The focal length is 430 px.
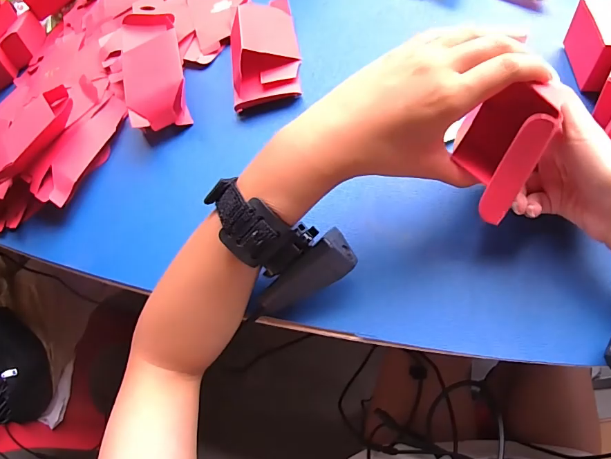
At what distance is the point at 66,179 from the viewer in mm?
396

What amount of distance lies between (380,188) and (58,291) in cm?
71.6

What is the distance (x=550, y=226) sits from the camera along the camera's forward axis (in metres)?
0.290

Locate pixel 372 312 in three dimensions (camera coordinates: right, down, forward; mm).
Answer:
(47, 59, 300)

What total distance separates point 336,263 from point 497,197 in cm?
11.3

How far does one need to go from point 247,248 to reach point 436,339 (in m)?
0.144

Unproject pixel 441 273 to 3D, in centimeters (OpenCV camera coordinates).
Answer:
(9.8, 3.2, 30.0)

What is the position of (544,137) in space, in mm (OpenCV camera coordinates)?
(114, -46, 180)

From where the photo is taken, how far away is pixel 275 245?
10.28 inches

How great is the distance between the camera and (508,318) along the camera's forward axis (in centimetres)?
27.6

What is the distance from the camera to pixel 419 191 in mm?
328

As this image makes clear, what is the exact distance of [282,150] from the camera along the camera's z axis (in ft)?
0.819

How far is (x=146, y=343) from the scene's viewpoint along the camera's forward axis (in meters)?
0.299

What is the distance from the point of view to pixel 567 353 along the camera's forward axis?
0.840ft

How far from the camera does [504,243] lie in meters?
0.296
